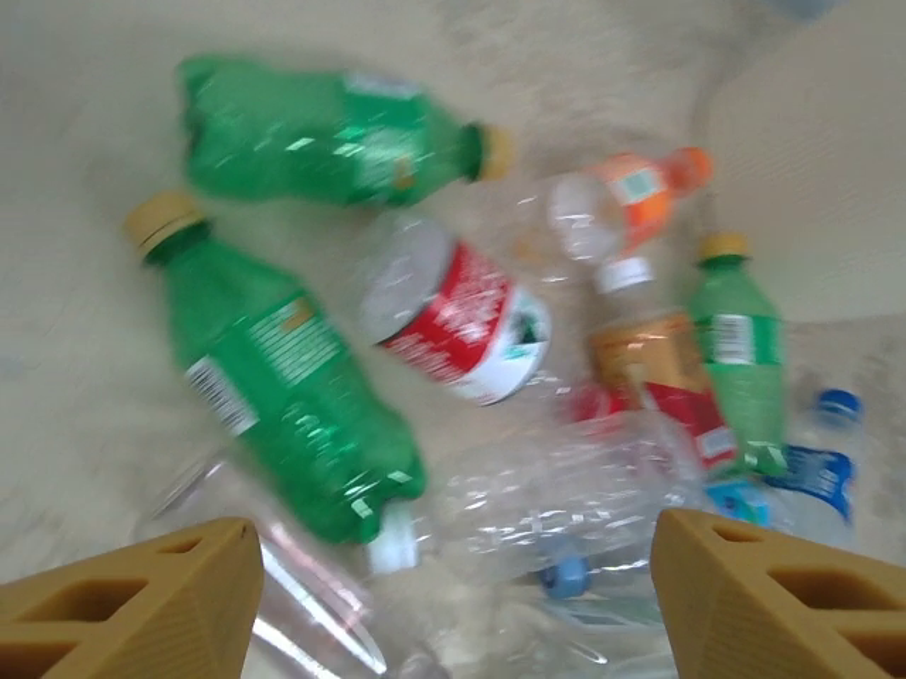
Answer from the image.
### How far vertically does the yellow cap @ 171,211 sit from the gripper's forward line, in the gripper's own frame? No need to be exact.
2 cm up

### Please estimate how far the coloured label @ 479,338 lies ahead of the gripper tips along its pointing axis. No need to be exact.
15 cm

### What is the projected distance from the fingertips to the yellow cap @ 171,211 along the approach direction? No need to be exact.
14 cm

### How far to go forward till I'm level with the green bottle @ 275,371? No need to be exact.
11 cm

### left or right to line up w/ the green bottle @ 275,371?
Left

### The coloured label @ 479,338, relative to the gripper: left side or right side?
Right

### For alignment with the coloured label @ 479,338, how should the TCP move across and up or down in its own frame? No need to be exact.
1 cm right, 3 cm down

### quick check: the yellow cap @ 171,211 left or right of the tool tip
Left

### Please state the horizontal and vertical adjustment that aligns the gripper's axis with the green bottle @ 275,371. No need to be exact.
7 cm left, 3 cm down

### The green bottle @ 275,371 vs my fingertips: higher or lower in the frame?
Higher

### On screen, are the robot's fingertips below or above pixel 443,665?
Above

